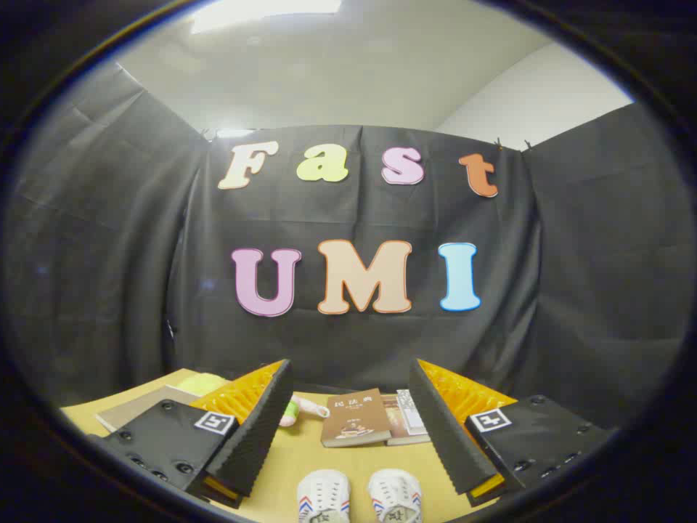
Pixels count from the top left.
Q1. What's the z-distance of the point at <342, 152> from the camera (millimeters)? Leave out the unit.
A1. 1063

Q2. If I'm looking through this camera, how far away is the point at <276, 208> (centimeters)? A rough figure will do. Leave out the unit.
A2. 101

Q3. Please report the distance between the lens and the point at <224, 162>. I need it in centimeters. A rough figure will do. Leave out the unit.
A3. 109

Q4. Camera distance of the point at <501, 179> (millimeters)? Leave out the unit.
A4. 976

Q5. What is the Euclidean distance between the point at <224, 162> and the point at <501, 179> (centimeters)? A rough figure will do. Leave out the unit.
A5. 148

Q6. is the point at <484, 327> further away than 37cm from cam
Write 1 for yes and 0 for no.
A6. 1

